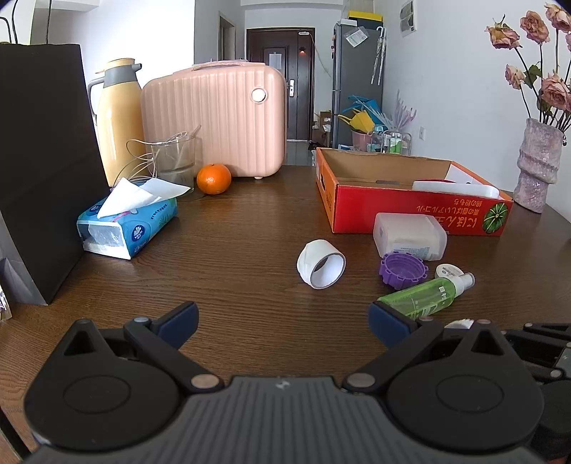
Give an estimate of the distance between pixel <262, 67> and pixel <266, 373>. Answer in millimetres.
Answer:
Straight line: 477mm.
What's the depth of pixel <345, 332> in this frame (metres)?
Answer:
0.217m, roughly.
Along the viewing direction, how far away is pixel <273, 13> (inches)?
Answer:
130.3in from the camera.
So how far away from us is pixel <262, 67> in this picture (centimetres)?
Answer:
Its depth is about 41.7cm.
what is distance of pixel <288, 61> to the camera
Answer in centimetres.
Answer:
Maybe 381.9cm.
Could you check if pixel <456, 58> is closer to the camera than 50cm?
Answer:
no
